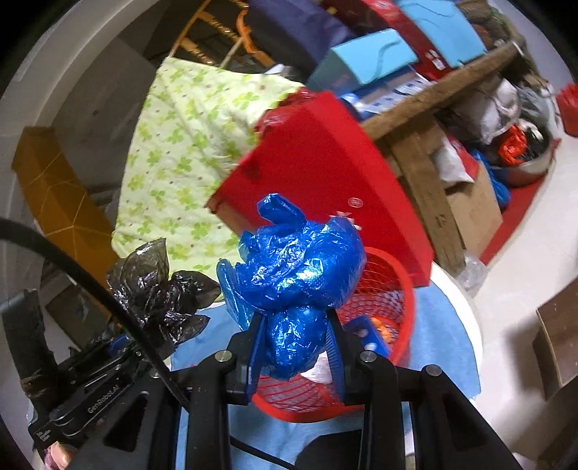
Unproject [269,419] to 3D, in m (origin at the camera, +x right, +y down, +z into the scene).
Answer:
(-0.041, 0.295, 0.313)

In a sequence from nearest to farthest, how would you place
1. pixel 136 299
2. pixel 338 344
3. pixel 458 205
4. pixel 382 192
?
pixel 338 344 → pixel 136 299 → pixel 382 192 → pixel 458 205

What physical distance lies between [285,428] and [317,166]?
0.39 meters

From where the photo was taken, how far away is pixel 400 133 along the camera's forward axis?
0.39 meters

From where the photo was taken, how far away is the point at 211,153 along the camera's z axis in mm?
835

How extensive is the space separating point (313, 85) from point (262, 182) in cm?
46.1

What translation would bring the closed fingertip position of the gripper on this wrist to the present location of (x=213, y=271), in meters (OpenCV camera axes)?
(-0.420, 0.054, 0.990)

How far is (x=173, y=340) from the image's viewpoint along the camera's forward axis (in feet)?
0.55

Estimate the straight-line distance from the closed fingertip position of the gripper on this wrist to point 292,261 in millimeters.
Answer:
41

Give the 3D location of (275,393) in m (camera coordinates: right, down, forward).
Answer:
(-0.023, 0.188, 0.255)

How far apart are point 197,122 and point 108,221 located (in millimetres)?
1092

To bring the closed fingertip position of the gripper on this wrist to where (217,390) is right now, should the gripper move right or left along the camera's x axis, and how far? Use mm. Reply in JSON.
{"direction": "left", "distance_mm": 25}

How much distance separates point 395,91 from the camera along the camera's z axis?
37.2cm

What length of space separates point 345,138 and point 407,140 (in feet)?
0.97

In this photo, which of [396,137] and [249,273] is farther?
[396,137]

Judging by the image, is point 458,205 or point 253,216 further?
point 458,205

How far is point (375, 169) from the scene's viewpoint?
9.55 inches

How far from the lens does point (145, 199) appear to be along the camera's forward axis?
1.10 metres

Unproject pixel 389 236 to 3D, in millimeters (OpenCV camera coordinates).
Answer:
(124, -22, 263)

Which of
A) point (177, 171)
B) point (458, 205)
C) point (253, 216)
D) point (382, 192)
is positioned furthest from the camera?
point (177, 171)

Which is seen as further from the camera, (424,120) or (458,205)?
(458,205)

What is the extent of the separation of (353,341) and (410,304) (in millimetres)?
125

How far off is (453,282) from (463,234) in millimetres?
367

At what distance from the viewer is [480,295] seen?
51.8cm

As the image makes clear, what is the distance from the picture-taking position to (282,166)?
0.786ft

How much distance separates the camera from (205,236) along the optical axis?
1.17 m

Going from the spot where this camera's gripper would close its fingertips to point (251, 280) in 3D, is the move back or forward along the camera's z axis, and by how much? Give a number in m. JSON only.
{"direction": "back", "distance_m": 0.021}
